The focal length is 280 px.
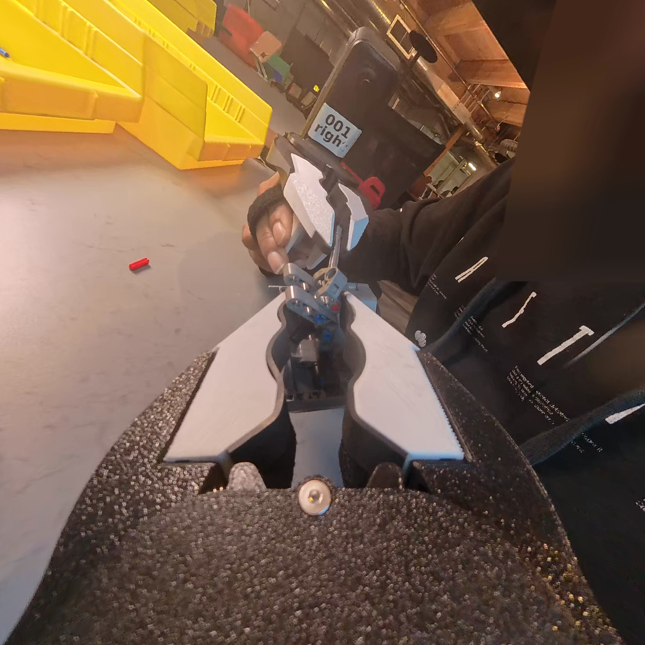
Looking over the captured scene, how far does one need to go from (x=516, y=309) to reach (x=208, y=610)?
0.936 feet

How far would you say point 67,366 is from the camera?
13.7 centimetres

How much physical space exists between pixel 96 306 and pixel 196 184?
24.7 centimetres

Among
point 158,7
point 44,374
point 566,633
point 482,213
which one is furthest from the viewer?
point 158,7

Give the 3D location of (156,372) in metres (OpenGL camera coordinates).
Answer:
(-0.098, -0.029, -0.162)

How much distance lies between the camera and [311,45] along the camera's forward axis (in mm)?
3857

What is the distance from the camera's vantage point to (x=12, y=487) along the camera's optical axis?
0.102 m

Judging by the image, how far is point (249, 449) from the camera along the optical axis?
0.214ft

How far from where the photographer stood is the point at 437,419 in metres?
0.071

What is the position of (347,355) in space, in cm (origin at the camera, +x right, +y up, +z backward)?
(1.0, -1.3, -10.9)

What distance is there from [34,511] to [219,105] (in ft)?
1.858

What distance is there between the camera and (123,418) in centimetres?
13.7

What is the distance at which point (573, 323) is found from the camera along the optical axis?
0.676 ft

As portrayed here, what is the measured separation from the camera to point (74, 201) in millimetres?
211

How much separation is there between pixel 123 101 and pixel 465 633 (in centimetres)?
40.8

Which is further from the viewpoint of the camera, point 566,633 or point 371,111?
point 371,111

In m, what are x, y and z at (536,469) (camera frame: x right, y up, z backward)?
(0.147, -0.101, -0.189)

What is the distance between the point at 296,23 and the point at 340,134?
5.676m

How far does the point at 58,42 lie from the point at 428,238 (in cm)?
44.8

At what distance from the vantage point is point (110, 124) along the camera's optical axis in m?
0.293

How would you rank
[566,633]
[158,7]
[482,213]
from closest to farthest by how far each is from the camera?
1. [566,633]
2. [482,213]
3. [158,7]

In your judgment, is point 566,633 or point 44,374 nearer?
point 566,633

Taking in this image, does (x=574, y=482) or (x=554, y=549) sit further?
(x=574, y=482)
